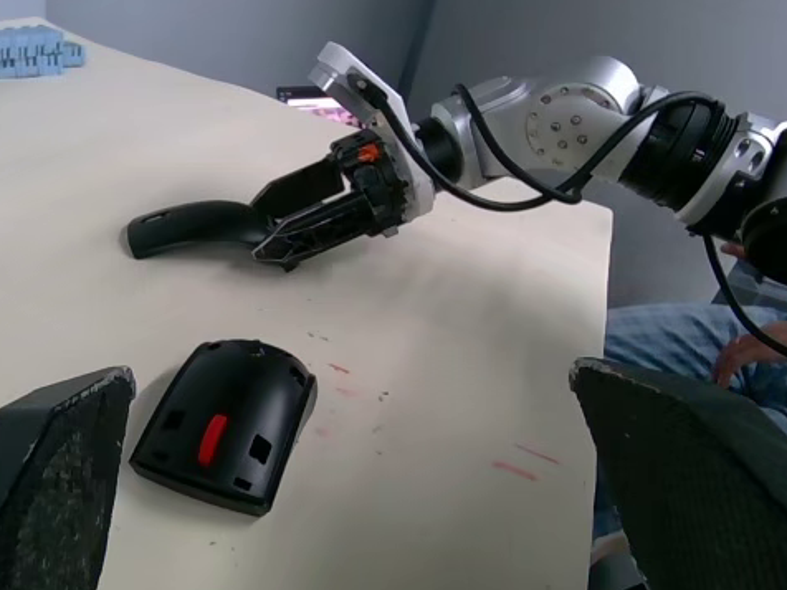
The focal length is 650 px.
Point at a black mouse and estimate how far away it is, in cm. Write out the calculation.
Position in the image: (224, 427)
Opposite edges: (166, 394), (291, 446)
Span in the image = √((291 - 166)² + (446 - 394)²) = 135 px
Real span ≈ 5.5 cm
Depth = focal length × real span / span in the image = 650 × 5.5 / 135 = 26.5 cm
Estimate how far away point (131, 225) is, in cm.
40.6
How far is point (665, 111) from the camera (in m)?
0.36
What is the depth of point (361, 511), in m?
0.26
